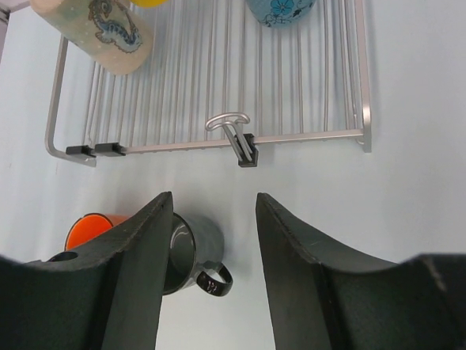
To approach the dark grey cup from the side away from the orange mug, do I come in from the left or right, in the camera view? Answer: right
Coming at the orange mug from the side opposite the gripper: is that from the right or left in the image? Answer: left
If this image loads line by line from the top down, which of the orange mug or the black handle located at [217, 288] appears on screen first? Answer: the orange mug
